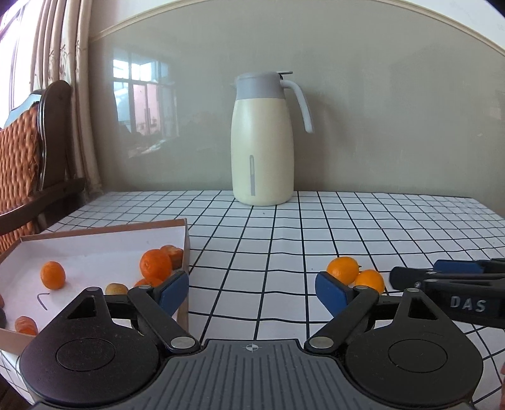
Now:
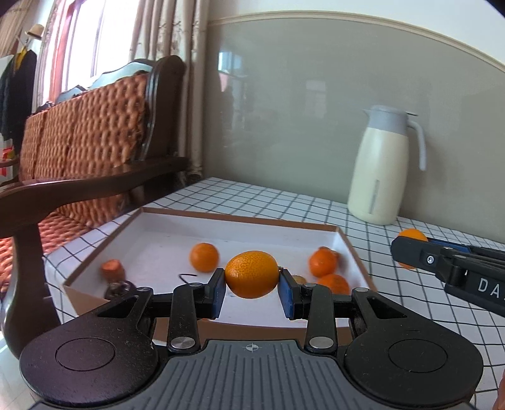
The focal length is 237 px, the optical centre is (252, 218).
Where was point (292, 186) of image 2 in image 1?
[182, 183]
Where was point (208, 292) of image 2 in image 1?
on the gripper
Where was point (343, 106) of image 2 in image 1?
[218, 87]
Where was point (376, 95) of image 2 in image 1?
[252, 66]
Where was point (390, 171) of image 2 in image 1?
[265, 142]
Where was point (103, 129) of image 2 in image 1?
[11, 167]
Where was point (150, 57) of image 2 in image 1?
[44, 87]
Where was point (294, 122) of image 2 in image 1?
[172, 117]
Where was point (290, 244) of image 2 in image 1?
[138, 249]
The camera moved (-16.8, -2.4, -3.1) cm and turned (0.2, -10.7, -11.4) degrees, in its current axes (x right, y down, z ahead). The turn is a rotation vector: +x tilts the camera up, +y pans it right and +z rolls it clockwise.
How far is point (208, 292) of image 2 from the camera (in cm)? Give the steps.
In image 1: it moves with the camera, so can't triangulate
Depth by eye ≈ 10.6 cm
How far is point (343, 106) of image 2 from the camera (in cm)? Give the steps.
In image 1: (218, 87)
Lens distortion: too large to triangulate
Depth by eye ≈ 55.3 cm
